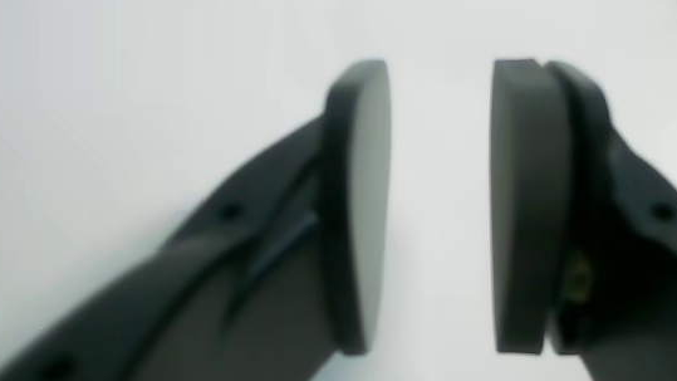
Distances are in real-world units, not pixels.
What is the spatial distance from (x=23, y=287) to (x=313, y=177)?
0.102 metres

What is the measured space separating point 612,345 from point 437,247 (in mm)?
72

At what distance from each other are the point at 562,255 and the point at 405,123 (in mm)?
85

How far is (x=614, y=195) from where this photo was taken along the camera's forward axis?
0.081m

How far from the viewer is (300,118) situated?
16.9 centimetres

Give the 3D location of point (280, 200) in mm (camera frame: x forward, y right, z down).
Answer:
(88, -7, 1)

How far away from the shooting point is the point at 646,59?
160 millimetres

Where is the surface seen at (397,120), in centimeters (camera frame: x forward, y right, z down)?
(16.6, 1.5, -1.7)

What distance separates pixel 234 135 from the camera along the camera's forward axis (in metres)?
0.171

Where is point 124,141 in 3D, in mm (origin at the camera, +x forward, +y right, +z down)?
(175, -50, -12)

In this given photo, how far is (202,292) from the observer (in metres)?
0.075

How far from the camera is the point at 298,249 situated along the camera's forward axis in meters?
0.086

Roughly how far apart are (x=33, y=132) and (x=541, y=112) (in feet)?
0.444

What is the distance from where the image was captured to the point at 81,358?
67 millimetres

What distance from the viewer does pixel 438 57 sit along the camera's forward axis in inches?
6.62

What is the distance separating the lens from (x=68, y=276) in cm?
16.7
